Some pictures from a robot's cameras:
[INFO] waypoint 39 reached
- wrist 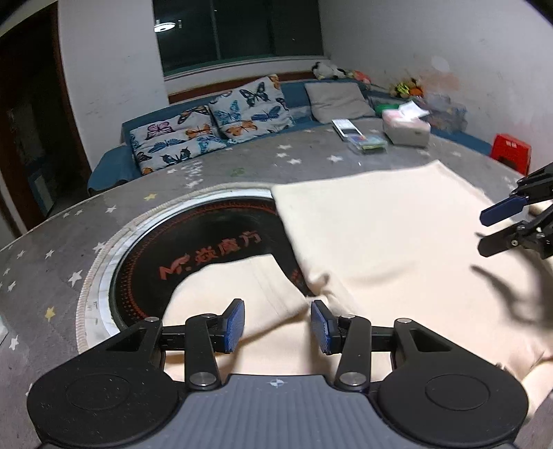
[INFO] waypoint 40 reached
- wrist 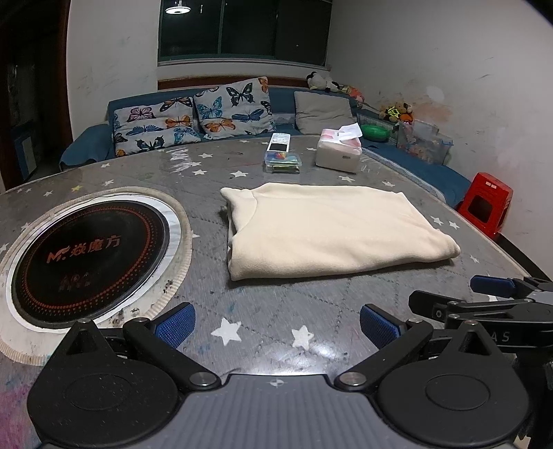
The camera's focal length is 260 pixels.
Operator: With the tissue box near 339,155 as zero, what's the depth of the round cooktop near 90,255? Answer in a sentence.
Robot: My estimate is -21.4 cm.
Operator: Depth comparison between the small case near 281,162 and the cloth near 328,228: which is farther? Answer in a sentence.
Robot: The small case sits farther back.
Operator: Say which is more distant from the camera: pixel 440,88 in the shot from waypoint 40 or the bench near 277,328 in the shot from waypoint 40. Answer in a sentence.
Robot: It would be pixel 440,88 in the shot from waypoint 40.
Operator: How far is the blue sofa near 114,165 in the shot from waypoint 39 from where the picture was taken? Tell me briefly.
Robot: Maybe 113.4 cm.
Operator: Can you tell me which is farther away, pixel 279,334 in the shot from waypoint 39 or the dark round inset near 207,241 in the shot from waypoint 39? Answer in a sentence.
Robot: The more distant is the dark round inset near 207,241 in the shot from waypoint 39.
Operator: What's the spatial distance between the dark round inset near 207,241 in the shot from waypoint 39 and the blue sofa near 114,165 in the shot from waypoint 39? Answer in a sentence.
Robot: It comes to 124.5 cm.
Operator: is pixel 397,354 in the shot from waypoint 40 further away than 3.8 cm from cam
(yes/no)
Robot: Yes
